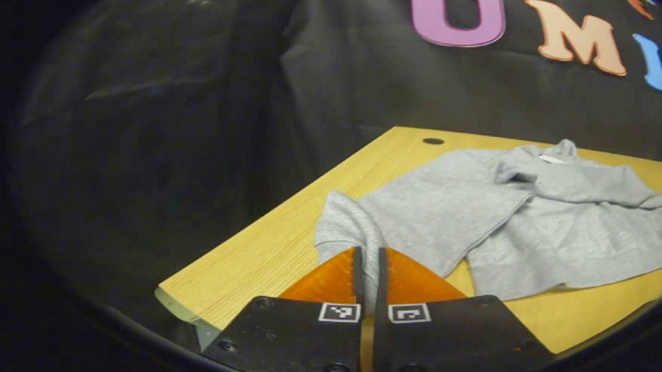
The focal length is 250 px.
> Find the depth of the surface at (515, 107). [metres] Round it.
0.51 m
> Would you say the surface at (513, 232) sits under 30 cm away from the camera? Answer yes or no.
yes
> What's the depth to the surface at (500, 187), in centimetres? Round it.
26 cm
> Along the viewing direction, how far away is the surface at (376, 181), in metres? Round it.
0.39 m
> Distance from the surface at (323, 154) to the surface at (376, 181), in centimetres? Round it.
48 cm
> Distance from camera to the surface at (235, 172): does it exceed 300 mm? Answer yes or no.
yes
